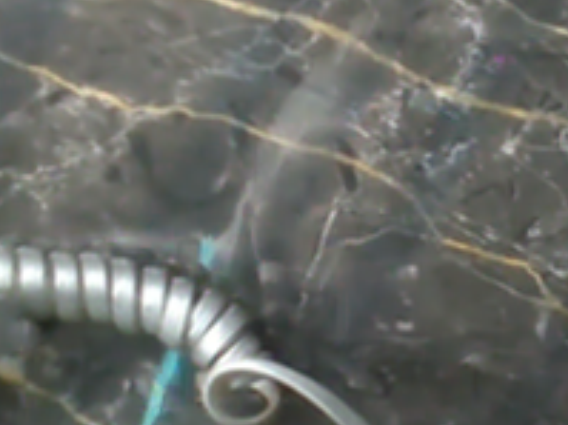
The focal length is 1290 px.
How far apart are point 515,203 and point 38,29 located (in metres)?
0.094

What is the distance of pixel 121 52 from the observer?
0.820 feet

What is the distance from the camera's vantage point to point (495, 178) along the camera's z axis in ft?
0.809

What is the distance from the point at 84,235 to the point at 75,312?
16 millimetres

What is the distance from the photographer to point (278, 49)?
247 millimetres

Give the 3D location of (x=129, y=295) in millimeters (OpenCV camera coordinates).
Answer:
(-28, 15, 243)

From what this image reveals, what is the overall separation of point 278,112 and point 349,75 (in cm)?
1.5

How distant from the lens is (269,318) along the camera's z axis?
253 millimetres

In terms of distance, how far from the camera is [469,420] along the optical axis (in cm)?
25.2

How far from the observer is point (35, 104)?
0.253 metres

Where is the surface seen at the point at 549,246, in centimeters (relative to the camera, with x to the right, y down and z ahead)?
(5.1, 0.6, 24.7)

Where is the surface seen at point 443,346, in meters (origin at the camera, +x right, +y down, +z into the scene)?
(0.031, 0.026, 0.251)

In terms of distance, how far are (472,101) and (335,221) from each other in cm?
3.5

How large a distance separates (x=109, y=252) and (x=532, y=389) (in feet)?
0.282

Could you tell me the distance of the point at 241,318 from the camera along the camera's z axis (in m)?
0.243

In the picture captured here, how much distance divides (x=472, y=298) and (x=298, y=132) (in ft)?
0.152

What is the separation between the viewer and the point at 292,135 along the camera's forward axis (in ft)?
0.817

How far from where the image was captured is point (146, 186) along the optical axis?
0.252m
